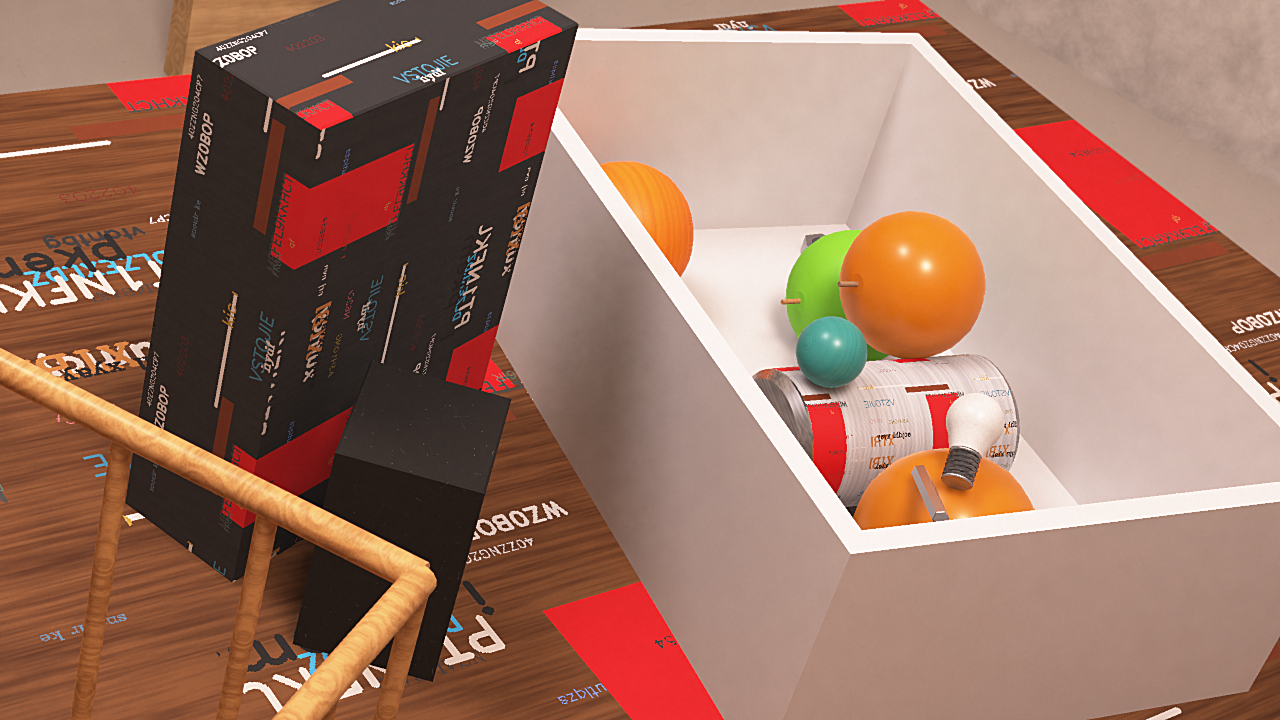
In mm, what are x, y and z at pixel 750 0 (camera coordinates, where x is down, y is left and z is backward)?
(-575, -177, -3479)

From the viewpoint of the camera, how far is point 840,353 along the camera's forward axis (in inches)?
37.46

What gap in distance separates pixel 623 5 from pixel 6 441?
2517 mm

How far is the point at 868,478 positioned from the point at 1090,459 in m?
0.14

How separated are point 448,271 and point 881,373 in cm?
21.9

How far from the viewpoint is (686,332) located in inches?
35.17

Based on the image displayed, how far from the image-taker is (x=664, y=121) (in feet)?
3.69

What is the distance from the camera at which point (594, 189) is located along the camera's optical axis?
3.145ft

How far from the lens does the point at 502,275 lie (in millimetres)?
931

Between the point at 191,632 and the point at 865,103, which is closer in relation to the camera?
the point at 191,632

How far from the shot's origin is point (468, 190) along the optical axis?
34.11 inches

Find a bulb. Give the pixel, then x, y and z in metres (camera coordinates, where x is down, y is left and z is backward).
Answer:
[970, 437], at (0.032, -0.137, -0.903)

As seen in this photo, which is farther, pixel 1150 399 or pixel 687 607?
pixel 1150 399

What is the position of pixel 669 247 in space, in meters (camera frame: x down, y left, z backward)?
(-0.055, -0.014, -1.064)

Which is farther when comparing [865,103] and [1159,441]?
[865,103]

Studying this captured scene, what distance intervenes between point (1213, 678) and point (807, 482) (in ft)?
0.84

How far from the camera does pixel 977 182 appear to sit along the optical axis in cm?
112.1

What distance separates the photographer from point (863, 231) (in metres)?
1.02
